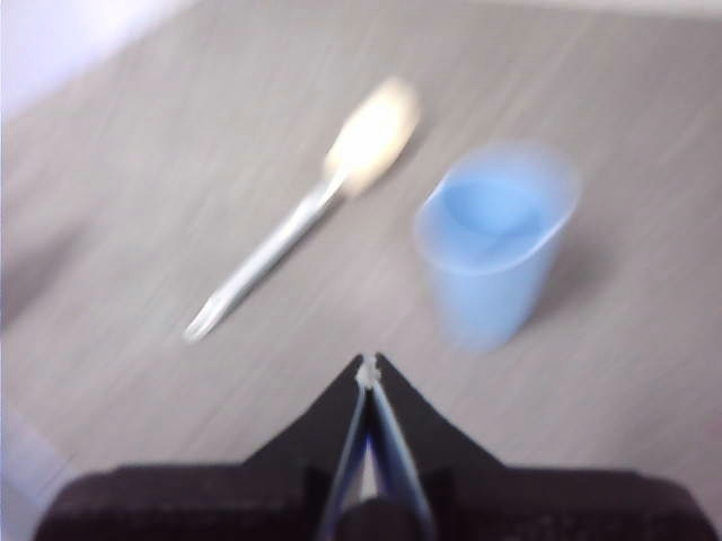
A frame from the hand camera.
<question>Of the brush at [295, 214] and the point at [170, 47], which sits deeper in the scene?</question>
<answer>the point at [170, 47]</answer>
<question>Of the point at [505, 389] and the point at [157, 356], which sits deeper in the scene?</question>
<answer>the point at [157, 356]</answer>
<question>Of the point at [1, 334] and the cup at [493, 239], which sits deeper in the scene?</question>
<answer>the point at [1, 334]</answer>
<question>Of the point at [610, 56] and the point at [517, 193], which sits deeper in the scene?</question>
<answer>the point at [610, 56]</answer>
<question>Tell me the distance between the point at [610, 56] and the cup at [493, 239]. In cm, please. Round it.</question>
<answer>35cm</answer>
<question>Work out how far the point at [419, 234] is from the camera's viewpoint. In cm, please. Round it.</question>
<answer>45cm</answer>
